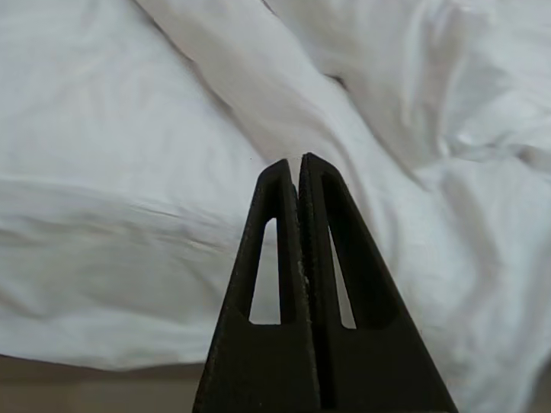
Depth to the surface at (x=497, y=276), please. ~0.568 m
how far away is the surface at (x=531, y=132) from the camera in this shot ~0.598 m
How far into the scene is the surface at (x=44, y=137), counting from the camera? ~0.468 m
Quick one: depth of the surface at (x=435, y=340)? ~0.580 m
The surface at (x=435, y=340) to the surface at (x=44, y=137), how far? ~0.477 m
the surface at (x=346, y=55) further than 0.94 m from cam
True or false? False
